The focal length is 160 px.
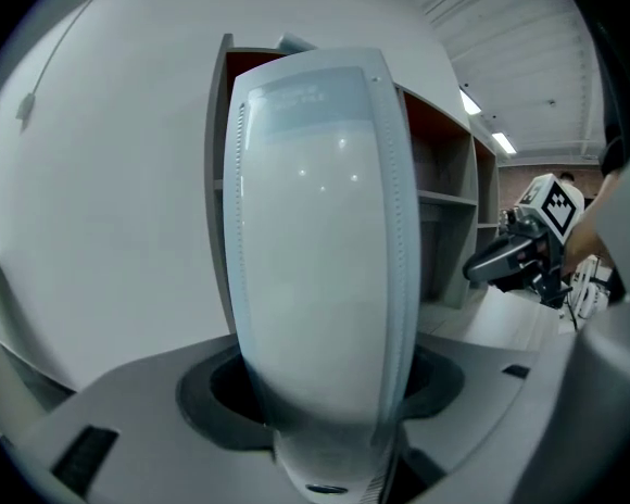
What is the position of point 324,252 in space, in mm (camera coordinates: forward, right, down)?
(66, 4, 0)

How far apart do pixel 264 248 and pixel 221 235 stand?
0.153m

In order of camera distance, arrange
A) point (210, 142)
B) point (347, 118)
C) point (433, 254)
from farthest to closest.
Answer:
point (433, 254) > point (210, 142) > point (347, 118)

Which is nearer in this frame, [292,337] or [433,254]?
[292,337]

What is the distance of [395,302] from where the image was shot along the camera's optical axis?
63 millimetres

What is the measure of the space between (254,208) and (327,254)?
0.038 metres

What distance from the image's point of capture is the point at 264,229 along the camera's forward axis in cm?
7.0

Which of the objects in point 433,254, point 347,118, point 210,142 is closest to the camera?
point 347,118

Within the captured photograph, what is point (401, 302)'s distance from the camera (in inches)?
2.45

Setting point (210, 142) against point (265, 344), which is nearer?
point (265, 344)

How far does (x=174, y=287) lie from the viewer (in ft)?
0.830

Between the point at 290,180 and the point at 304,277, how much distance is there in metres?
0.041

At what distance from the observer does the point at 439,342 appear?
0.069m

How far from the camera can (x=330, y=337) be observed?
0.232 ft

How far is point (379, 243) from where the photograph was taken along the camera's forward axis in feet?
0.202

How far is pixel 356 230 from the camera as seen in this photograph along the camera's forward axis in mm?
63

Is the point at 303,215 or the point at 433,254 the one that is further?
the point at 433,254

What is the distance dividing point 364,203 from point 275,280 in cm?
5.0

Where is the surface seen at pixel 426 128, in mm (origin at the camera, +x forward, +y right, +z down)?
(341, 313, -347)

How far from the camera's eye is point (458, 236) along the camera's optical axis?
0.417 meters

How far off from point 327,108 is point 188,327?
416 millimetres

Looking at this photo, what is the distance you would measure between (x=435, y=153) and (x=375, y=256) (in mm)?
624

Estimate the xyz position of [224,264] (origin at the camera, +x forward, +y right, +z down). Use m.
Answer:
(0.193, -0.115, 0.016)
